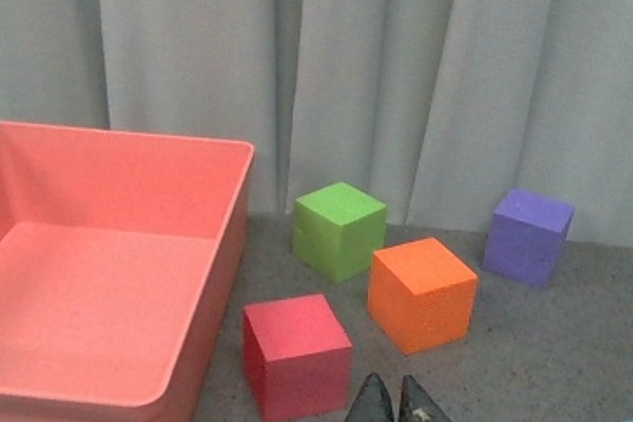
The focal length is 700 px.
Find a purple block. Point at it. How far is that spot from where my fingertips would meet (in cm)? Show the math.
Where the fingertips would meet: pixel (387, 400), depth ≈ 10.2 cm
Purple block: pixel (529, 229), depth ≈ 61.2 cm
Forward = object depth − fingertip depth = 61.2 − 10.2 = 51.0 cm
Right of the fingertips ≈ 17.7 cm
Down from the fingertips ≈ -5.7 cm
Straight-line distance = √(forward² + right² + down²) = √(51.0² + 17.7² + (-5.7)²) = 54.3 cm
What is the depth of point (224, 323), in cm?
56.6
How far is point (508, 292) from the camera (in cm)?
62.8
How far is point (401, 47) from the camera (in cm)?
62.7
